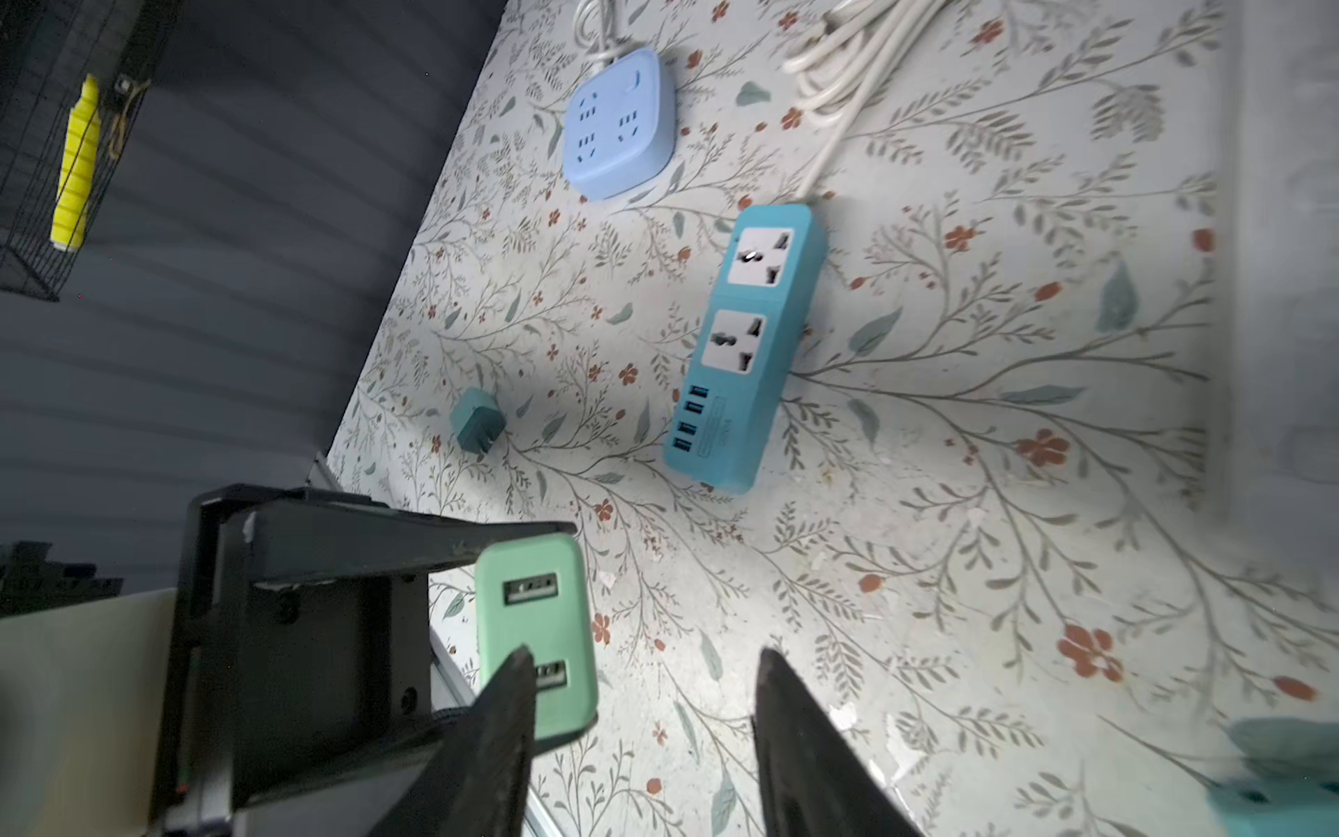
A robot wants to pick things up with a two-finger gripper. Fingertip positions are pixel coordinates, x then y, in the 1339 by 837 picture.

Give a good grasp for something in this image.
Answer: [[706, 301], [842, 295]]

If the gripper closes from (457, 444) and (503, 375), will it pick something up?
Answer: Yes

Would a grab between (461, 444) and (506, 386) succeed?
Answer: Yes

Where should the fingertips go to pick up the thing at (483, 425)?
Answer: [[471, 464], [494, 382]]

